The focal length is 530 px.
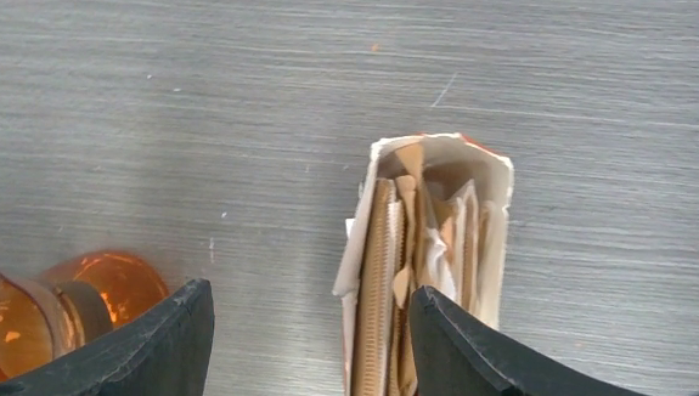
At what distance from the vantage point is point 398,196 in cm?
22.3

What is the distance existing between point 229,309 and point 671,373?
287 mm

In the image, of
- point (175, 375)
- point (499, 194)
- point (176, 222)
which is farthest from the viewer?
point (176, 222)

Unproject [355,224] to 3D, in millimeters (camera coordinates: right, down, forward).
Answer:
(2, 11, 213)

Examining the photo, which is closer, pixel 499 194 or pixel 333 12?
pixel 499 194

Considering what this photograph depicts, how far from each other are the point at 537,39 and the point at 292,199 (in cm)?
19.2

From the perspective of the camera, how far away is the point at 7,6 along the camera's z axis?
36.1cm

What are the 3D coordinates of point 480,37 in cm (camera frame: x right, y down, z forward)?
(8.5, -10.5, 35.7)

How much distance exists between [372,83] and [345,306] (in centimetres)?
18.5

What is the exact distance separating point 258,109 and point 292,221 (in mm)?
78

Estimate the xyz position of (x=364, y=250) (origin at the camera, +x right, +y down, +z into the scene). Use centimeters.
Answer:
(0.6, 2.2, 22.1)

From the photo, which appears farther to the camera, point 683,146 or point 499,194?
point 683,146

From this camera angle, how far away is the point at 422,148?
8.86 inches

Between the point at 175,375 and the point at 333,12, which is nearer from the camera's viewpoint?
the point at 175,375

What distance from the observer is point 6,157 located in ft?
1.150

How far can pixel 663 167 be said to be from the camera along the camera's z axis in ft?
1.143

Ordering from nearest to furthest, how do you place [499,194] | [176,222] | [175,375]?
[175,375] → [499,194] → [176,222]

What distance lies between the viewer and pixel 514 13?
0.358 metres

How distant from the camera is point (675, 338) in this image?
338 mm

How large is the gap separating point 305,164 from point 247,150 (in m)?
0.040

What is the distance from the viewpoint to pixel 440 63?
13.99 inches

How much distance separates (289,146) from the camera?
0.351 metres

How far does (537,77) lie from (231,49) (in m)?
0.203
